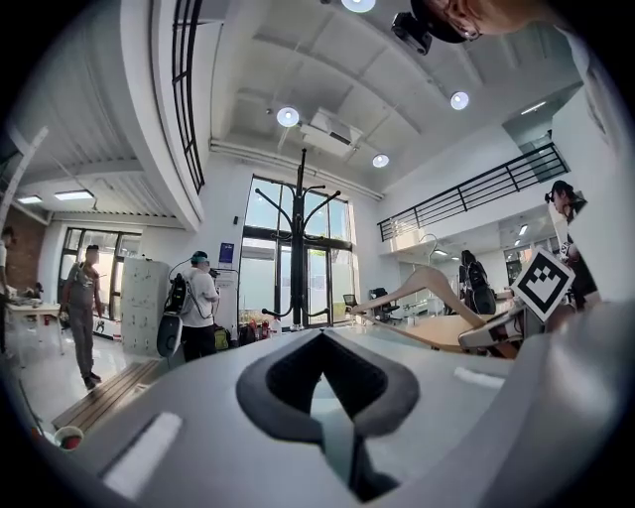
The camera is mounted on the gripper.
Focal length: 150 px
Tell me by how much the spot at (x=276, y=187) is farther from the camera than the spot at (x=429, y=238). A rough figure will do.
About 0.6 meters.
What is the distance between the camera and the spot at (x=230, y=278)? A rough figure will do.
About 3.1 meters.
how far away is the spot at (x=394, y=187) from the spot at (x=230, y=278)
A rough figure will do.
About 6.0 meters.
How far is it from the spot at (x=334, y=161) over to the spot at (x=442, y=157)? A rough figure will do.
About 3.6 meters.
Find which of the spot at (x=442, y=157) and the spot at (x=334, y=161) lies farther from the camera.
The spot at (x=334, y=161).
Give the depth of the spot at (x=394, y=187) relative to the camera. A rough figure will do.
About 5.0 meters.
How far back from the lens is the spot at (x=328, y=231)? A rough figure will do.
About 4.9 meters.
